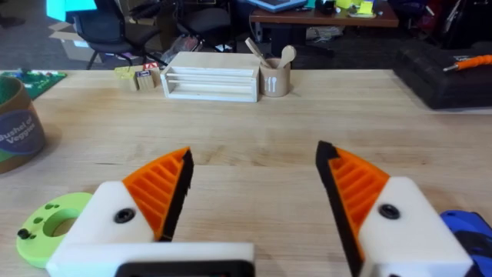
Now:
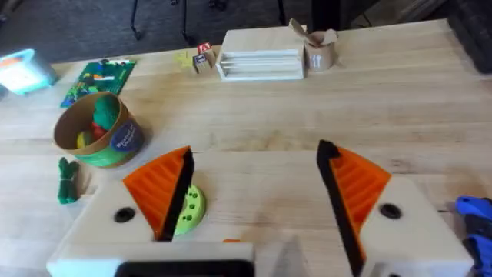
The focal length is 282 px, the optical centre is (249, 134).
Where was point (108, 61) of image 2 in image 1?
[31, 71]
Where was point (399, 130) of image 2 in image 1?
[361, 151]
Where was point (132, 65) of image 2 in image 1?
[60, 77]
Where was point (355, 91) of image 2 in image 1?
[311, 115]
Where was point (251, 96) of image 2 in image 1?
[197, 113]
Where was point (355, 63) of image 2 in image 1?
[310, 93]
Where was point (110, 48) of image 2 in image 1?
hidden
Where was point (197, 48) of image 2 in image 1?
[143, 66]
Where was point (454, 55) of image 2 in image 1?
[404, 95]
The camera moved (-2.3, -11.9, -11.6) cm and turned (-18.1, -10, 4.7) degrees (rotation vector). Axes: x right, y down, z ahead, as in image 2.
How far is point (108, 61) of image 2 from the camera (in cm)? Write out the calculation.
Same point in image 1: (31, 71)
Lens distortion: small
With the camera's turn undone = (31, 71) rotated by (18.1, 10, -4.7) degrees = (74, -2)
Disparity in y = -2 − 61 = -63 px
Pixels from centre = -2 − 134 = -136 px
Depth = (focal length × move down − pixels from centre × move ahead) / disparity = (282 × (-11.9) − (-136) × (-11.6)) / (-63) = (-3355.8 − 1577.6) / (-63) = -4933.4 / (-63) = 78.3 cm
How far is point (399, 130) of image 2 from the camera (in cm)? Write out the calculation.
Same point in image 1: (361, 151)
Lens distortion: small
With the camera's turn undone = (361, 151) rotated by (18.1, 10, -4.7) degrees = (426, 44)
Disparity in y = 44 − 130 = -86 px
Pixels from centre = 44 − 134 = -90 px
Depth = (focal length × move down − pixels from centre × move ahead) / disparity = (282 × (-11.9) − (-90) × (-11.6)) / (-86) = (-3355.8 − 1044) / (-86) = -4399.8 / (-86) = 51.2 cm
